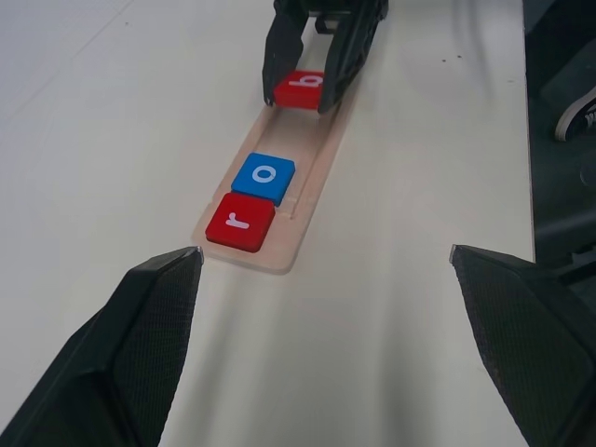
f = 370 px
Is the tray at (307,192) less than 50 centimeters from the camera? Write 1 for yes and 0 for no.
1

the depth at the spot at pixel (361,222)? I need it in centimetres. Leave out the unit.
19.9

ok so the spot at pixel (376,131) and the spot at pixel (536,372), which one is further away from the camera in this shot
spot at pixel (376,131)

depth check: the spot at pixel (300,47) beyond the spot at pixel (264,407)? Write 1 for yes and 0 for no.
1

